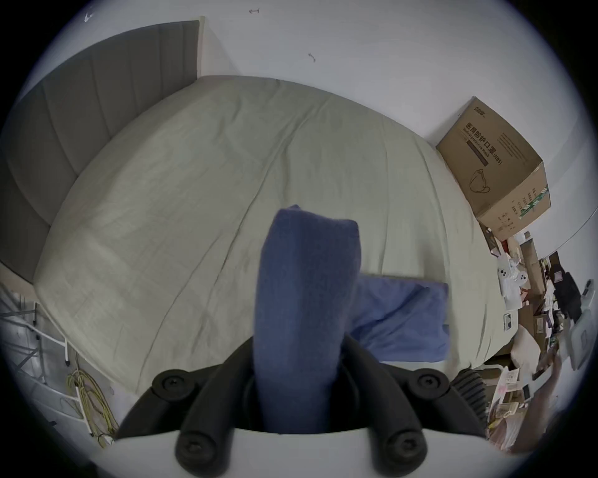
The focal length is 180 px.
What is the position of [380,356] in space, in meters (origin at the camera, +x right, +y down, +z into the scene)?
(0.119, 0.173, 0.206)

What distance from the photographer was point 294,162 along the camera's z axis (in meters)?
0.351

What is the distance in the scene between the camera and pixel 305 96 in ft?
1.987

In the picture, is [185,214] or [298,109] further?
[298,109]

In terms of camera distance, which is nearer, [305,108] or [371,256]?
[371,256]

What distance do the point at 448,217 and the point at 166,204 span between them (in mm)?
741

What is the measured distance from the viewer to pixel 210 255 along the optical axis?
225 millimetres

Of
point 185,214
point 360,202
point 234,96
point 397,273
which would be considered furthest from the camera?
point 234,96

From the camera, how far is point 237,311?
20.3 centimetres

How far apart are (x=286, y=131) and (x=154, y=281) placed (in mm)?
437

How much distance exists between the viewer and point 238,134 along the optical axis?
14.25 inches

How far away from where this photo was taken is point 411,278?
29.4 centimetres

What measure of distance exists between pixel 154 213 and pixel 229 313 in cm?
20.6

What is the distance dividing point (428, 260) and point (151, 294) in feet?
1.679

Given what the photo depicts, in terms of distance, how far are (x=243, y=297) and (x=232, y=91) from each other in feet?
2.501

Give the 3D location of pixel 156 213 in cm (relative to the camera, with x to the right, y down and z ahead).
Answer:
(-23.5, -4.3, 22.8)

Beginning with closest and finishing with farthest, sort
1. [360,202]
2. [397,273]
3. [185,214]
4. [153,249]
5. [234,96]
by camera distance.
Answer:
1. [153,249]
2. [185,214]
3. [397,273]
4. [360,202]
5. [234,96]

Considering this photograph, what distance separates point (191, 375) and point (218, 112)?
59.7 cm

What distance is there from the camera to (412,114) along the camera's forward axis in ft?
2.377

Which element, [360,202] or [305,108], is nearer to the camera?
[360,202]

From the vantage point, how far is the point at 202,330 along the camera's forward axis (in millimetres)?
180

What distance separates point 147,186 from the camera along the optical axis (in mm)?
245

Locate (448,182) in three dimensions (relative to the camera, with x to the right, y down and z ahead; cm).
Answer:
(69.5, -26.8, 60.1)
